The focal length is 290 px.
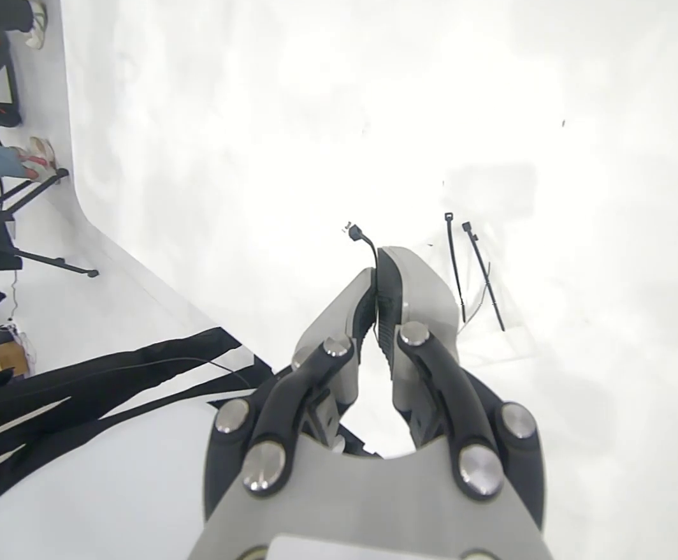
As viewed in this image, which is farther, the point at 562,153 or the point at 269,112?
the point at 269,112

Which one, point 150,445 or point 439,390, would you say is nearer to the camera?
point 439,390

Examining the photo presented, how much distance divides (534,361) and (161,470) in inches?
14.94

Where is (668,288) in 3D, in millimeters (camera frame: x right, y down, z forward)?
(190, 5, 141)

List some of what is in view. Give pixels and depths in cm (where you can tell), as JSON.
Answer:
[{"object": "white table", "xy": [325, 76], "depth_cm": 22.3}, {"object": "clear plastic bag", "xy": [497, 332]}, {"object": "thin black zip tie", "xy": [369, 245]}]

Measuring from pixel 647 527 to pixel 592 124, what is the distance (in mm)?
273

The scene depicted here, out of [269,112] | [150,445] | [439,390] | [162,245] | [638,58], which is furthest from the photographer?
[162,245]

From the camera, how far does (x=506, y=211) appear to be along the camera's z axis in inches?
6.93

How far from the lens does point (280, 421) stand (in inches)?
2.72

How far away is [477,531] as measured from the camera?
4.9 centimetres

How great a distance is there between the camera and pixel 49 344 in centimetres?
307.3

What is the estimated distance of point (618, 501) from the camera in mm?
185

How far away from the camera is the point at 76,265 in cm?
242.9

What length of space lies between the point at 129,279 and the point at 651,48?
8.209 feet

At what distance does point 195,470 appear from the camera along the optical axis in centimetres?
34.5

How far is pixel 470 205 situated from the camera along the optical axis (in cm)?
18.8

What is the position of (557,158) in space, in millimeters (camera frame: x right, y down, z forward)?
(134, -74, 153)

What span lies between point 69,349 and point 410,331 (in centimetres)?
369.3
